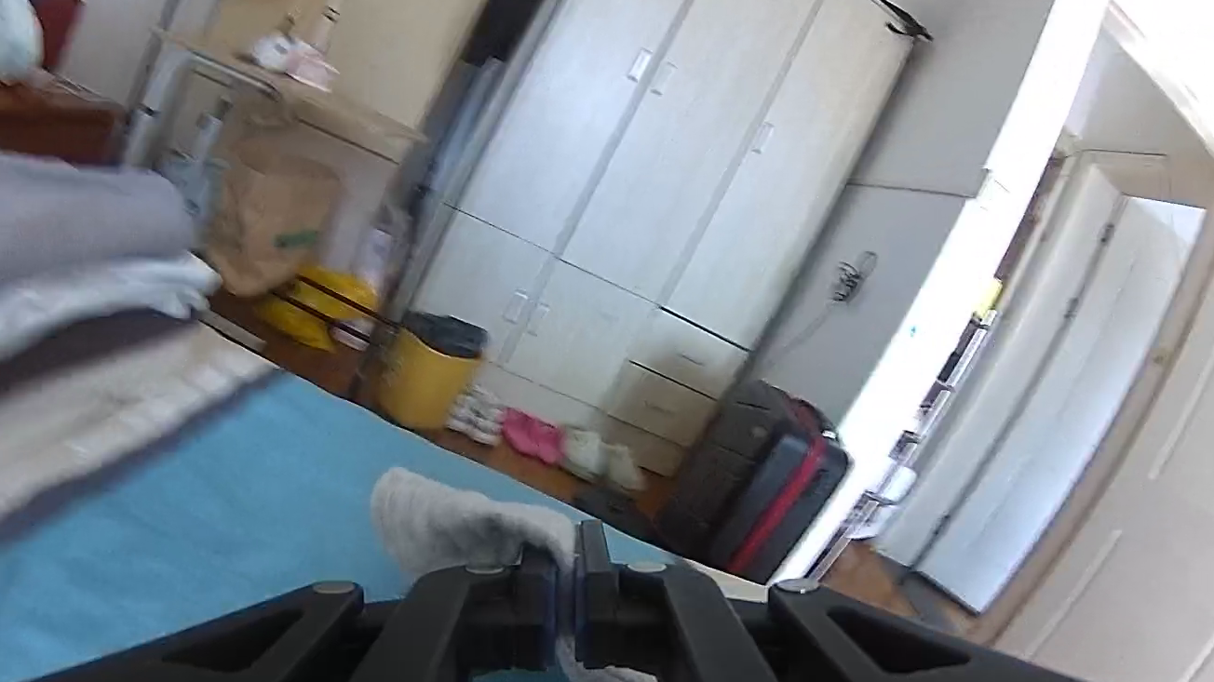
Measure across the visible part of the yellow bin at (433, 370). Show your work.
Real size ≈ 22.8 cm
Edge pixels: (385, 351), (467, 388)
Size in pixels = √((467 − 385)² + (388 − 351)²) = 90 px
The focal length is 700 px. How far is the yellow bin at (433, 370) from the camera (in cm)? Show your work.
Distance from the camera = focal length × real size / size in pixels = 700 × 22.8 / 90 = 177.3 cm
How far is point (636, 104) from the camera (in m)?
1.844
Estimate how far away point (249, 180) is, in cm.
146.8
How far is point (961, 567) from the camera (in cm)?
263.4
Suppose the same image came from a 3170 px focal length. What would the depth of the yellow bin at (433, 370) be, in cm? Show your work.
Distance from the camera = focal length × real size / size in pixels = 3170 × 22.8 / 90 = 803.1 cm
